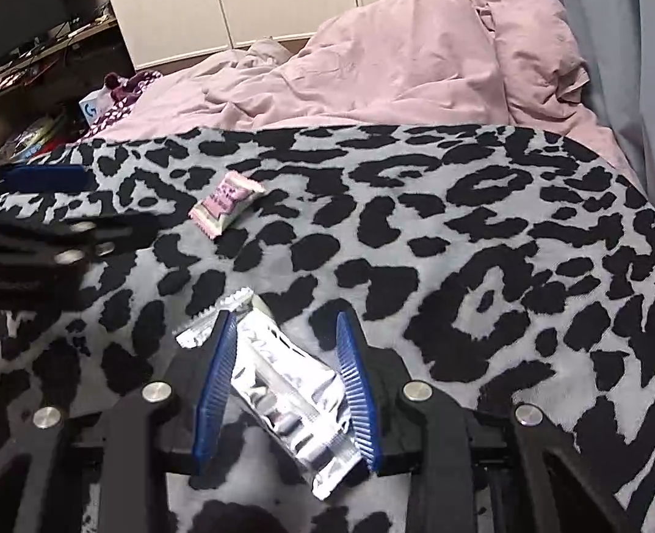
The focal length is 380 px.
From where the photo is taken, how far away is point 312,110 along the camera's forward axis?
0.603 meters

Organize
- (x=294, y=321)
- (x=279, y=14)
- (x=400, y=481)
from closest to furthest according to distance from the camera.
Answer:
(x=400, y=481)
(x=294, y=321)
(x=279, y=14)

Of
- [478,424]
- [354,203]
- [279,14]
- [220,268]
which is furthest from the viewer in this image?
[279,14]

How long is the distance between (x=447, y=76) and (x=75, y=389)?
643mm

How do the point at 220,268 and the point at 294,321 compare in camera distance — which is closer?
the point at 294,321

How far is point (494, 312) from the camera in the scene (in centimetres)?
15.4

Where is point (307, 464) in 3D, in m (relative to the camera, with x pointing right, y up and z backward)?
(-0.005, -0.068, -0.116)

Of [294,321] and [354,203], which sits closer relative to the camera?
[294,321]

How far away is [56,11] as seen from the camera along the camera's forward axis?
1125 mm

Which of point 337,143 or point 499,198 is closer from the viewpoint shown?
point 499,198

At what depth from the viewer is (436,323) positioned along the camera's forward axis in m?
0.157

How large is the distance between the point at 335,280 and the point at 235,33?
48.69 inches

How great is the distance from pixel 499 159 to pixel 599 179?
0.248 ft

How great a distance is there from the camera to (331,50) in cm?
69.9

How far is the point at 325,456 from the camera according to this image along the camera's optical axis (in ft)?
0.381

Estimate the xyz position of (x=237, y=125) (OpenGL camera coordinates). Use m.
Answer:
(-0.158, 0.250, -0.622)

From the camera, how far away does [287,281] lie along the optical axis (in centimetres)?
18.2

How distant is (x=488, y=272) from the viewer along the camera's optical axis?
0.169 metres

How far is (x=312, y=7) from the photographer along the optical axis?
982mm

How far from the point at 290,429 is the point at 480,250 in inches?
4.87

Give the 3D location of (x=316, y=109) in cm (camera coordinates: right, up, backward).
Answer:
(-1.5, 26.7, -60.5)

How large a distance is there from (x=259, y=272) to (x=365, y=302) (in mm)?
56

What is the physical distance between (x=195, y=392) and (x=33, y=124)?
214.8cm
